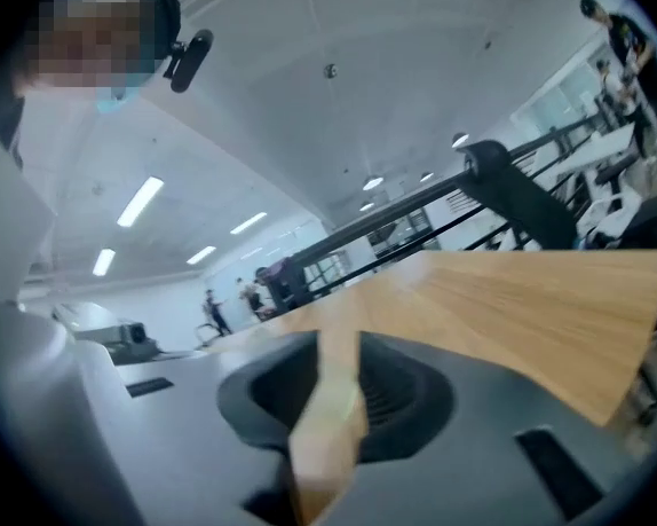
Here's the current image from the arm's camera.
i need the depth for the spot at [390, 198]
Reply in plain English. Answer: In this image, the depth of the spot at [390, 198] is roughly 19.2 feet.
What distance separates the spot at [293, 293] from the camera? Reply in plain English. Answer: The camera's distance to the spot at [293, 293] comes out to 3.1 feet.
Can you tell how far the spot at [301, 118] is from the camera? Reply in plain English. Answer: Judging by eye, the spot at [301, 118] is 8.1 feet from the camera.
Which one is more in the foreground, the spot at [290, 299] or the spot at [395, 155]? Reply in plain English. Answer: Of the spot at [290, 299] and the spot at [395, 155], the camera is closer to the spot at [290, 299].
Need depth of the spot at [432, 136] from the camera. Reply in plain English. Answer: From the viewpoint of this photo, the spot at [432, 136] is 13.2 feet away.
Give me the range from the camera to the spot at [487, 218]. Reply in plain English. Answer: The distance from the camera to the spot at [487, 218] is 14.7 feet.
